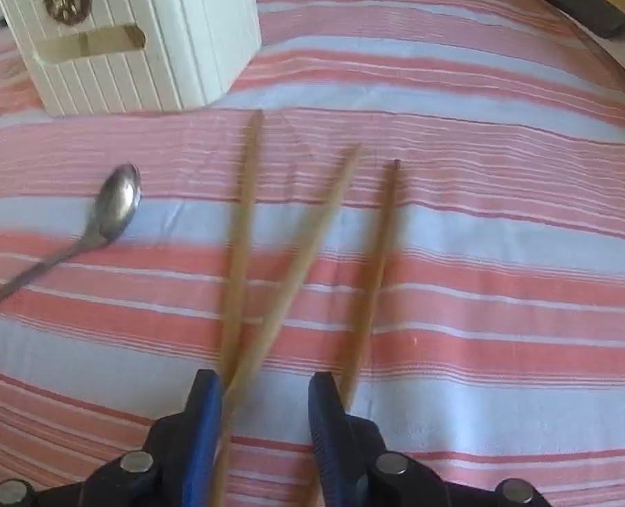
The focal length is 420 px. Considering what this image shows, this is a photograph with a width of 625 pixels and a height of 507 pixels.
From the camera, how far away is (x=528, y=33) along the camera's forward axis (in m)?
0.338

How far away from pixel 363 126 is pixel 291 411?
0.160 meters

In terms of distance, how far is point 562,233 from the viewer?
176 mm

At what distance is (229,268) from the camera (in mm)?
170

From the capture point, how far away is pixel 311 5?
36.8 cm

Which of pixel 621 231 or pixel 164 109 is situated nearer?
pixel 621 231

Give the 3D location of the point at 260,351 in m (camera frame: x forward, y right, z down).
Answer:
(0.145, -0.018, 0.035)

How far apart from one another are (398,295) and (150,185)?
0.136 metres

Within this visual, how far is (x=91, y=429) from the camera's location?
12.5 centimetres

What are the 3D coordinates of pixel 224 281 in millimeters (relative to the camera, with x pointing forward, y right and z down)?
(166, -35, 11)

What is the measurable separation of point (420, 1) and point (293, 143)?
28.5 cm

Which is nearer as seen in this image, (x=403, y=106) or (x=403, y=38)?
(x=403, y=106)

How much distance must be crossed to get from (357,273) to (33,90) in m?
0.344

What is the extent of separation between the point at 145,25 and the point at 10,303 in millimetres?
168

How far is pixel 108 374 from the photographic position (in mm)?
139

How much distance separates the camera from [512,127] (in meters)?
0.228

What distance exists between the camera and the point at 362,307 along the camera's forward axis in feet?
0.509

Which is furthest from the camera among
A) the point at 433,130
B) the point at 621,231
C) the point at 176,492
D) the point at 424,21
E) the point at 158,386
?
the point at 424,21

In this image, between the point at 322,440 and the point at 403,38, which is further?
the point at 403,38

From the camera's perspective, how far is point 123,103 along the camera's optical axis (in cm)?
24.8

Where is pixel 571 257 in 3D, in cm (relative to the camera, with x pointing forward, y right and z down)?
(16.7, 12.0, 0.0)

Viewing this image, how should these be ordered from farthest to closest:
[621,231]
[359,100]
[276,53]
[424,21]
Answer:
1. [424,21]
2. [276,53]
3. [359,100]
4. [621,231]

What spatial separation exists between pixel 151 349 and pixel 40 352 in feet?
0.170
